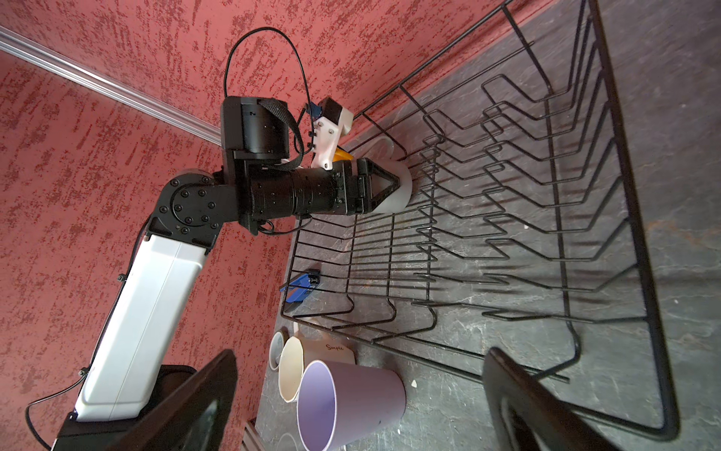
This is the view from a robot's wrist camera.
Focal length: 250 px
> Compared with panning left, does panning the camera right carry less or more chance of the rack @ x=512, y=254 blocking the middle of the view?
More.
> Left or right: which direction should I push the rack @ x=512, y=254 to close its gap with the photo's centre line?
Left.
